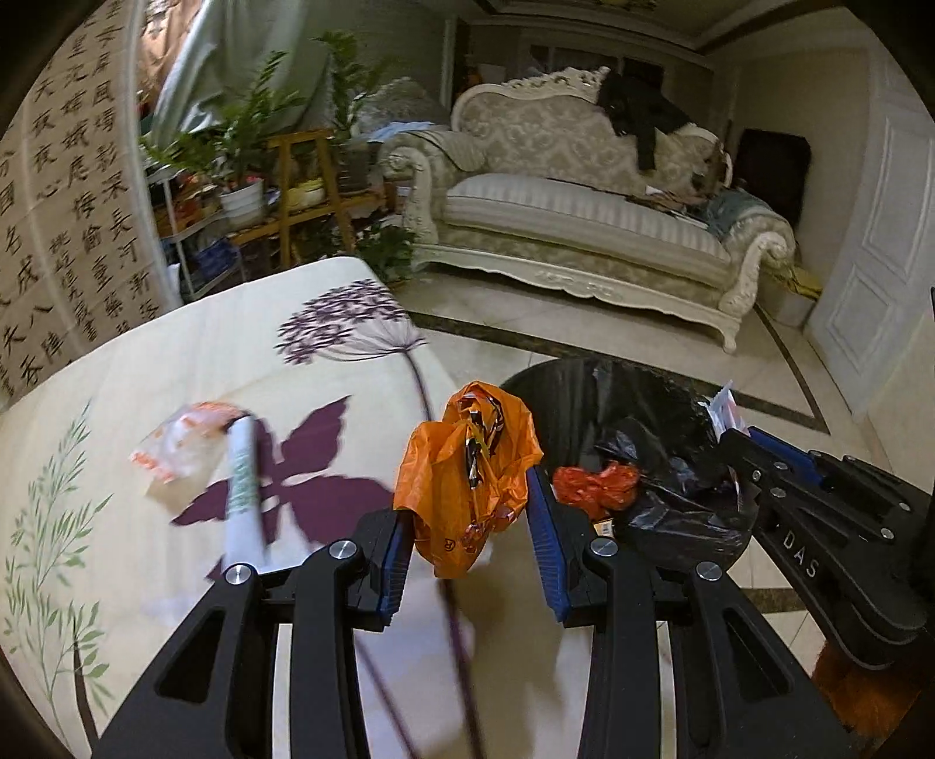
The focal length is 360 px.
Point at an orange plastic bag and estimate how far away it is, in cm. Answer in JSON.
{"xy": [462, 470], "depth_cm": 10.5}
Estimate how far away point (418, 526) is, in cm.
9.7
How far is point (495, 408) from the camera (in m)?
0.126
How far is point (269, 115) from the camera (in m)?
0.803
